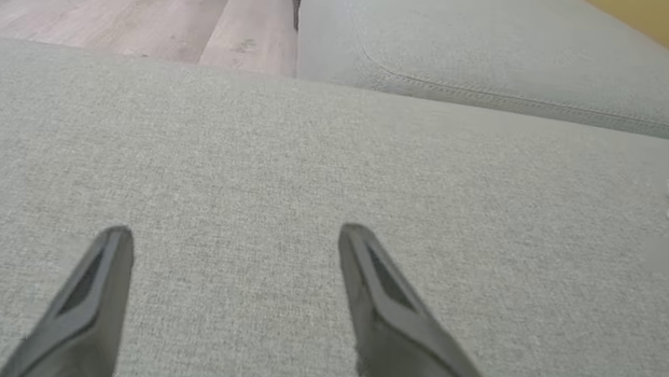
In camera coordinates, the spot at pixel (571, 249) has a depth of 0.276 m.
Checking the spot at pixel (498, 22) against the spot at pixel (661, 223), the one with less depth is the spot at pixel (661, 223).
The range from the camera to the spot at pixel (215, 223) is 0.231 m.
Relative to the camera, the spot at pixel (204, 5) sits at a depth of 1.826 m.
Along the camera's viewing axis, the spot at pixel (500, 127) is 0.407 m out.
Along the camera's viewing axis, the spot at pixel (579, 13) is 0.949 m out.
